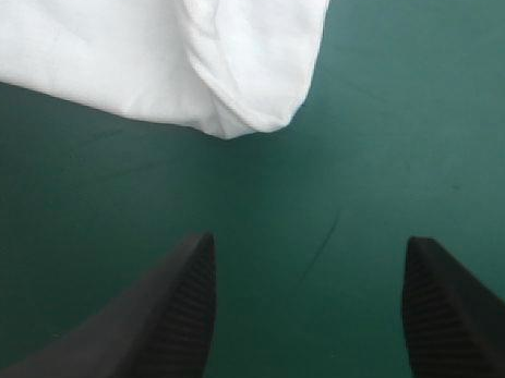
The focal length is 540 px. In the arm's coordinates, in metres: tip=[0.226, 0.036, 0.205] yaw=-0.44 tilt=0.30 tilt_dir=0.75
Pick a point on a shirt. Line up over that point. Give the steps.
Shirt: pixel (98, 5)
Spot straight below the gripper: (275, 181)
Gap right in the image ≈ -0.074 m
Gap up in the image ≈ 0.073 m
Image right, in the arm's axes = (cos(yaw), sin(yaw)) = (cos(-0.44), sin(-0.44)) = (0.905, -0.426)
Image up, in the arm's axes = (-sin(yaw), cos(yaw)) = (0.426, 0.905)
Move = gap right × image right + gap up × image up = -0.074 × (0.905, -0.426) + 0.073 × (0.426, 0.905) = (-0.036, 0.098) m
New position = tip + move = (0.226, 0.036) + (-0.036, 0.098) = (0.190, 0.134) m
Distance to move = √((-0.036)² + 0.098²) = 0.104 m
Lined up before the move (within 0.02 m)? 0.104 ≥ 0.02, so no
